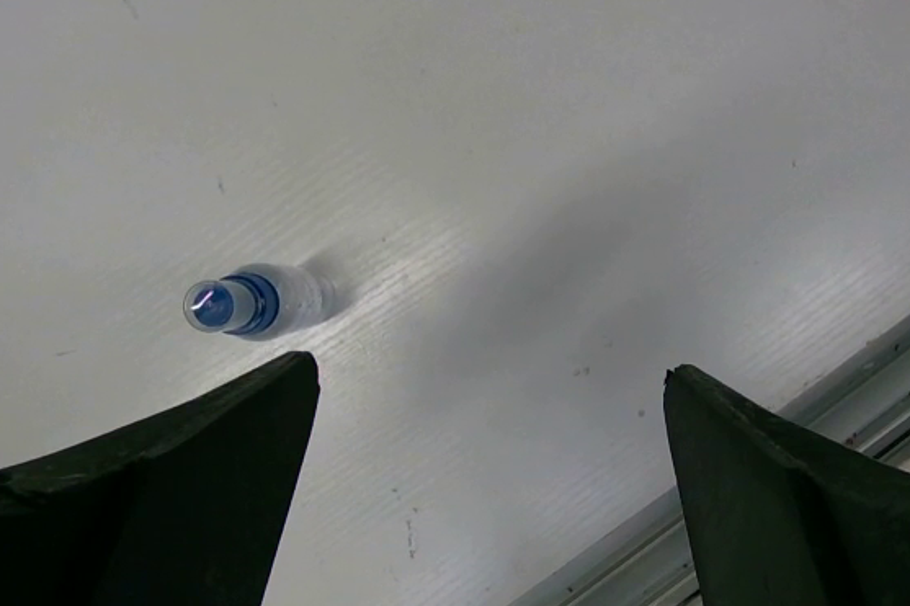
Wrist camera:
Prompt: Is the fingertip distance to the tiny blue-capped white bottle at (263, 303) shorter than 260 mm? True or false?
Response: true

